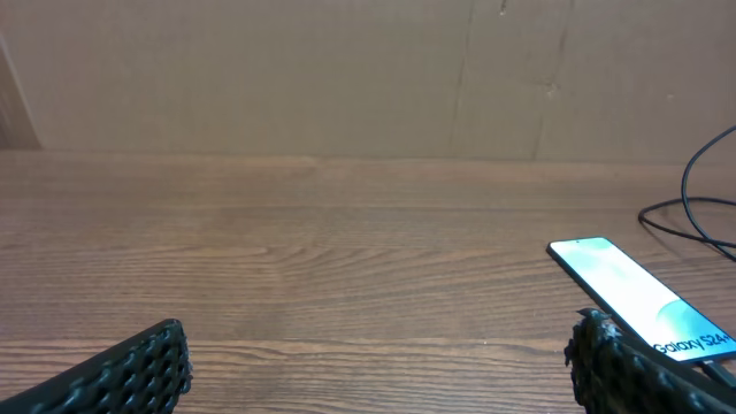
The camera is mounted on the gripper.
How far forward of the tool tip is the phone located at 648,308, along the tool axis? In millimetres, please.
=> About 185 mm.
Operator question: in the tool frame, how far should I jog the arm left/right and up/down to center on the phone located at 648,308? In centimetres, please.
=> 24.8 cm to the right, then 15.3 cm down.
